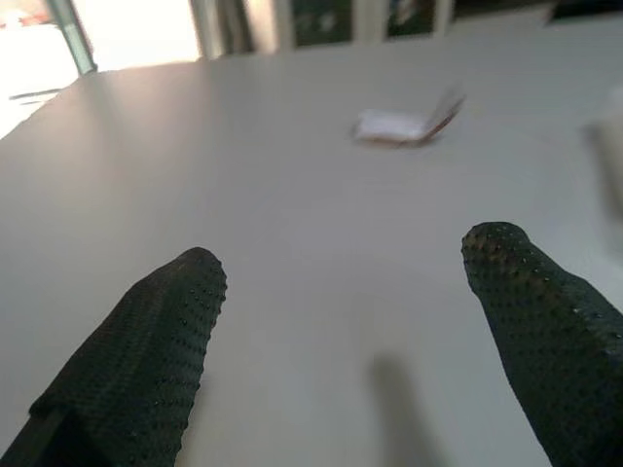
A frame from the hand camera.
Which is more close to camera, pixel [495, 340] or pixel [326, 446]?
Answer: Pixel [495, 340] sits closer.
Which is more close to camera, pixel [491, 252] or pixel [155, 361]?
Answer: Pixel [155, 361] sits closer.
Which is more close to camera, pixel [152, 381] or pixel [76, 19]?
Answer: Pixel [152, 381] sits closer.
